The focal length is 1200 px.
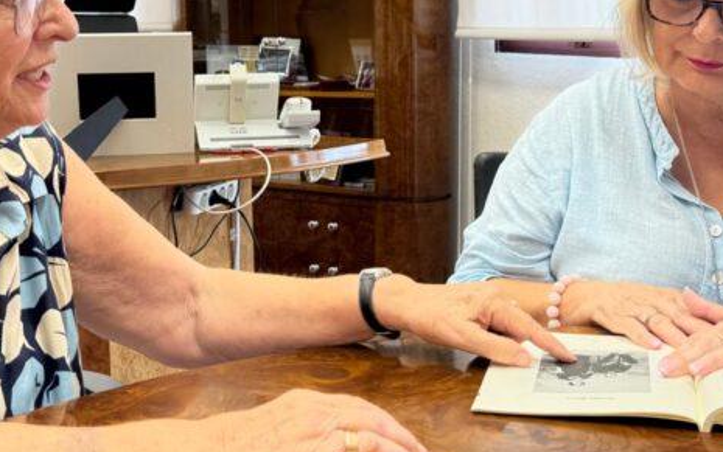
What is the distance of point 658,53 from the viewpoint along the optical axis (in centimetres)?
161

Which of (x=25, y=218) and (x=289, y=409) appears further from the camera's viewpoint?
(x=25, y=218)

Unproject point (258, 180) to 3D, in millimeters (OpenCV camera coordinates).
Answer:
(-318, -140, 3693)

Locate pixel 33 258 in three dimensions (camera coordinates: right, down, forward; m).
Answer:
(-0.34, 0.03, 1.25)

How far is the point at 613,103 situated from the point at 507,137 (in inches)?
95.8

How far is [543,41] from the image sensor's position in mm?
3860

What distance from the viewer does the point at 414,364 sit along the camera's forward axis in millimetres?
1237

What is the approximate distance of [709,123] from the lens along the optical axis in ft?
5.39

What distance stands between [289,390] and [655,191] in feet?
2.34

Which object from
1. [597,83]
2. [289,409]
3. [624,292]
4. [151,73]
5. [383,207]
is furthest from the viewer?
[383,207]

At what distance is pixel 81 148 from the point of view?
254cm

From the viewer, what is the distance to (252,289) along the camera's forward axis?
4.49ft

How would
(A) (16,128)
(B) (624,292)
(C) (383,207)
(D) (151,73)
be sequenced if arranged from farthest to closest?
(C) (383,207) > (D) (151,73) > (B) (624,292) > (A) (16,128)

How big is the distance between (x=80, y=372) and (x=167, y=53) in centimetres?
149

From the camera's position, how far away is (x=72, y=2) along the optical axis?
3.24 meters

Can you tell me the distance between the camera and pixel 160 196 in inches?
107

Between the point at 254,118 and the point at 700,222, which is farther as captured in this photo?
the point at 254,118

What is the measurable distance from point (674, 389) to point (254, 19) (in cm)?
363

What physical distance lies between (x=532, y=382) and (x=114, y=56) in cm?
174

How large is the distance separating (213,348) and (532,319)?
0.36 metres

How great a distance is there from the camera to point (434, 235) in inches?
165

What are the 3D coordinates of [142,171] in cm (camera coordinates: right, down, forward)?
(-46, -11, 249)

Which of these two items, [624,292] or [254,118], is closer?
[624,292]
